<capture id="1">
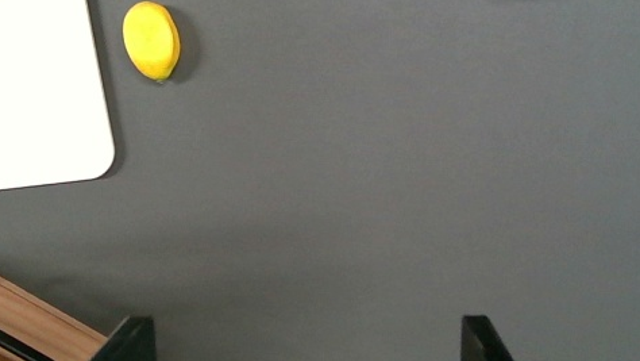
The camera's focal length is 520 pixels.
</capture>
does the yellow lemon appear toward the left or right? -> Left
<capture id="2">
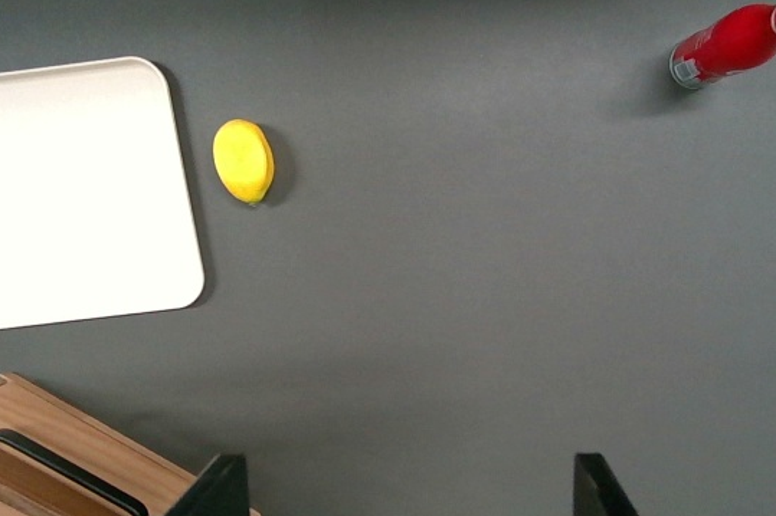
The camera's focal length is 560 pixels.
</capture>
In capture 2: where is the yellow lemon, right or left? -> Left
